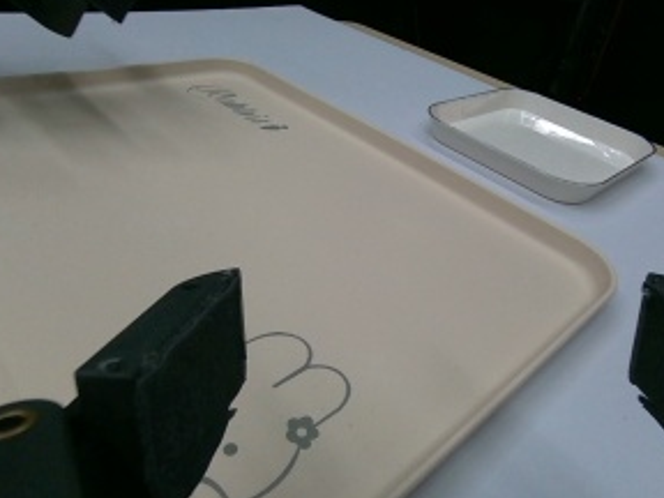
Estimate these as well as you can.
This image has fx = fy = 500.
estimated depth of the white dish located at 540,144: 0.400 m
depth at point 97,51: 0.485 m
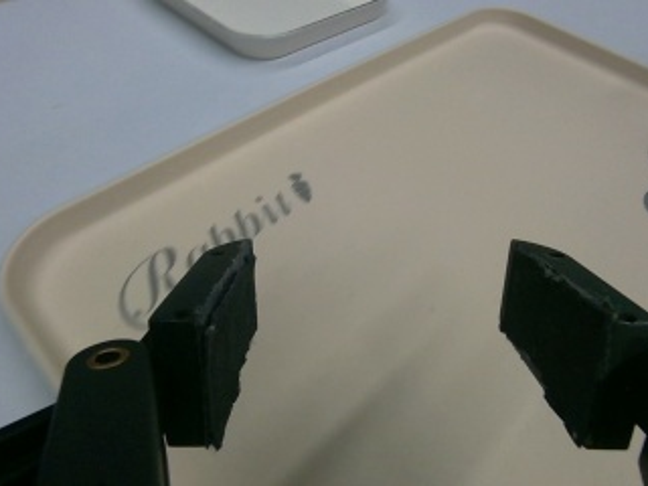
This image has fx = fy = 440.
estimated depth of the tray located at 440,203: 0.224 m
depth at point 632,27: 0.363 m
